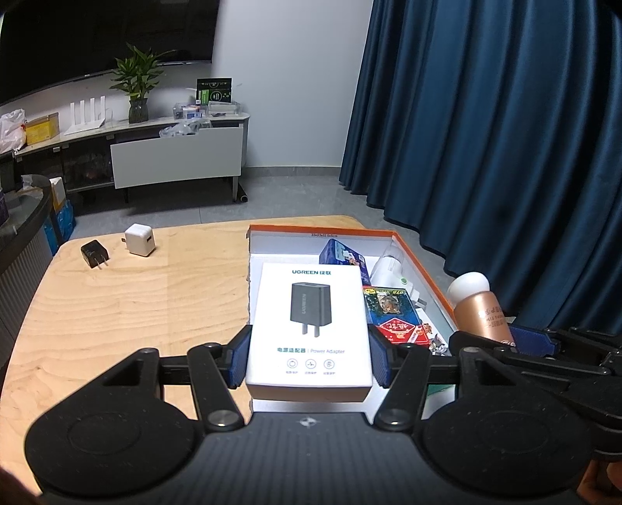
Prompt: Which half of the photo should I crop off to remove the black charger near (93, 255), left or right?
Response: left

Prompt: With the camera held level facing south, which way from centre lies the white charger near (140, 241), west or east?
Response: east

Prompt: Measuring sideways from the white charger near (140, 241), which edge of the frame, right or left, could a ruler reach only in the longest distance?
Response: right

